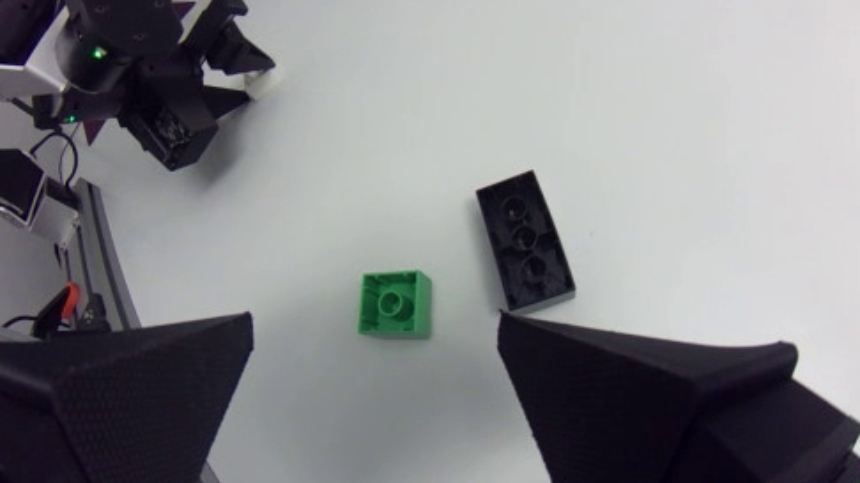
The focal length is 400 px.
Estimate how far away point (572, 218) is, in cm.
18.9
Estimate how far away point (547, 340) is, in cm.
8.3
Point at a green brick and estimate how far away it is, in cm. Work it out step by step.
Location: (393, 317)
Edges: (393, 337), (396, 273)
Span in pixels = sqrt((396 - 393)^2 + (337 - 273)^2) = 64 px
Physical span ≈ 3.3 cm
Distance from the camera = focal length * physical span / span in pixels = 400 * 3.3 / 64 = 20.6 cm
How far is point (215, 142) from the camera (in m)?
0.370
